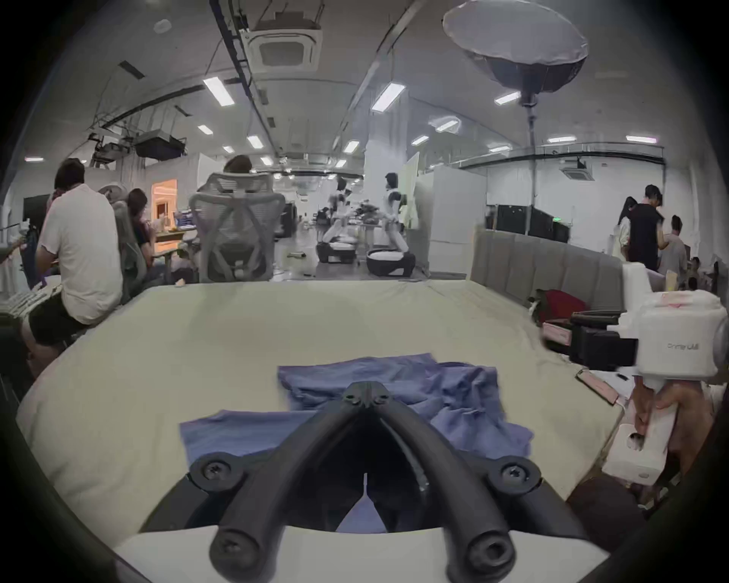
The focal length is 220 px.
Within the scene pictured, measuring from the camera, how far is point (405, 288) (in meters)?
1.059

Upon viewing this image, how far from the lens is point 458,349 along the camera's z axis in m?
0.559

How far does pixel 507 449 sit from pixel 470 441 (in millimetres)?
64

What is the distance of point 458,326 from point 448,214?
2850 mm

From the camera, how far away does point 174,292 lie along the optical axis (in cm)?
79.5

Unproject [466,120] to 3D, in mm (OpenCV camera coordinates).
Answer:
(3561, -6015, 5436)

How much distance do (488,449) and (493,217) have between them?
4.949 metres

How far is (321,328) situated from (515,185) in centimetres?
771.8

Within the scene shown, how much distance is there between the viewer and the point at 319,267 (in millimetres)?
3474

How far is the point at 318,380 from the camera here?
0.408 metres

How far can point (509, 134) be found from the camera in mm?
5247

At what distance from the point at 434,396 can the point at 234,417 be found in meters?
0.365

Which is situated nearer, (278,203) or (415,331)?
(415,331)

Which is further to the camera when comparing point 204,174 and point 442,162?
point 442,162

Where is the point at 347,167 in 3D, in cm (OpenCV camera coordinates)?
(-66.4, -464.0, 720.7)

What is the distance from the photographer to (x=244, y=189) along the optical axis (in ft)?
2.742

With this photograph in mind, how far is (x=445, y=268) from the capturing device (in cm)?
330.5

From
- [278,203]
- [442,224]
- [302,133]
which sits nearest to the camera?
[278,203]

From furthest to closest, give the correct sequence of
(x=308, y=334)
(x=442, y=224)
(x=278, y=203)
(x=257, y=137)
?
1. (x=257, y=137)
2. (x=442, y=224)
3. (x=278, y=203)
4. (x=308, y=334)

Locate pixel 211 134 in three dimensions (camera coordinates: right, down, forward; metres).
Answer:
(-5.243, -5.397, 4.793)

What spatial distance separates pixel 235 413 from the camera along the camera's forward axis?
0.299 meters

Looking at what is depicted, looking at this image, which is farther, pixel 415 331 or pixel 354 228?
pixel 354 228

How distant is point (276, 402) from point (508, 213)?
4.787m
